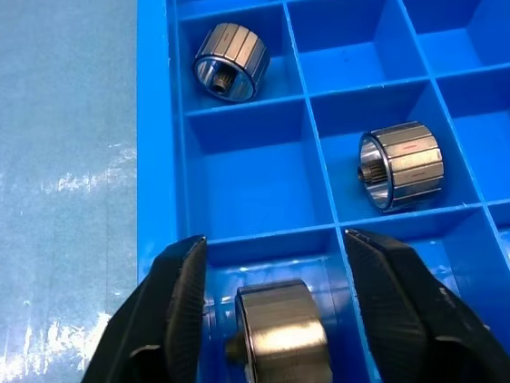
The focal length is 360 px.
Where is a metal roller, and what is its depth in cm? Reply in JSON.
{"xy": [401, 170], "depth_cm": 13.4}
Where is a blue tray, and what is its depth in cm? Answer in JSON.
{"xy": [348, 70], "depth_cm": 18.2}
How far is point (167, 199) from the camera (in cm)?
11.1
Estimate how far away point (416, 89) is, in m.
0.146
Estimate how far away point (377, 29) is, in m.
0.179
